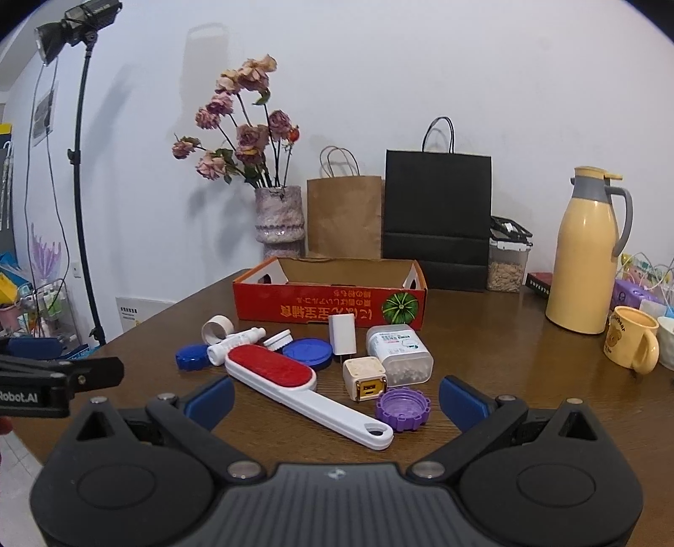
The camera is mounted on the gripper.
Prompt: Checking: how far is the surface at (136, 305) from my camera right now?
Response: The depth is 1164 millimetres.

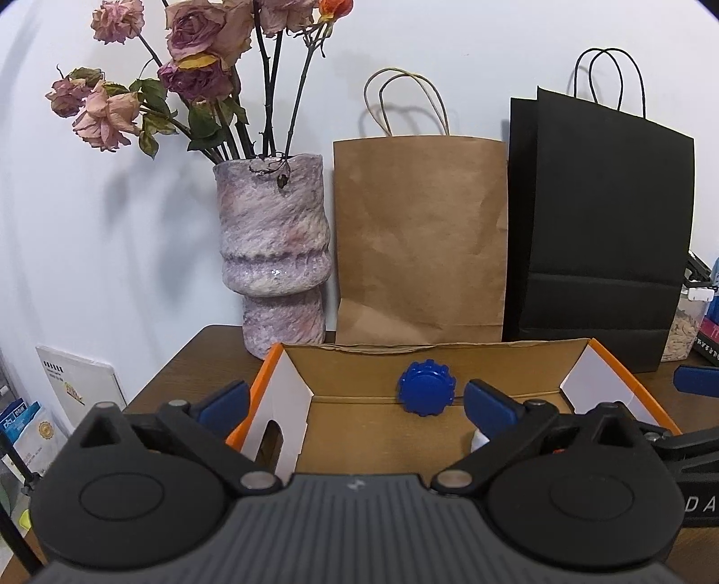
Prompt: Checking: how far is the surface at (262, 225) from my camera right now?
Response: The depth is 322 millimetres.

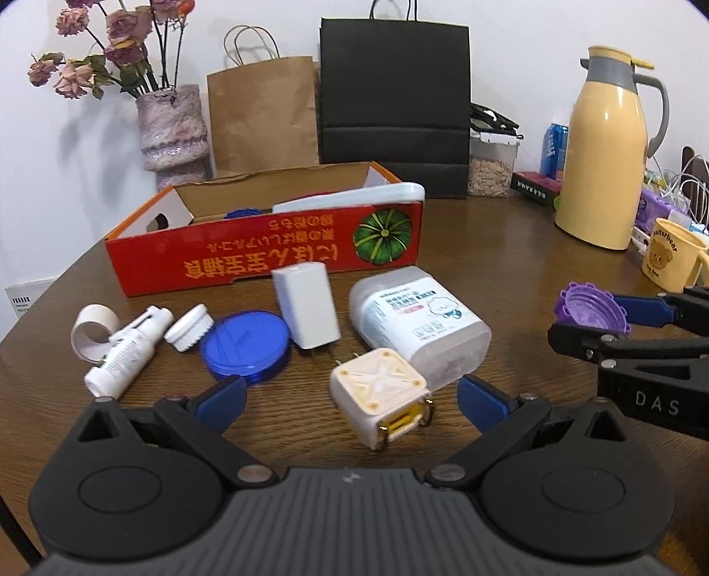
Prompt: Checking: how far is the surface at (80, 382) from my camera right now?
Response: The depth is 200 millimetres.

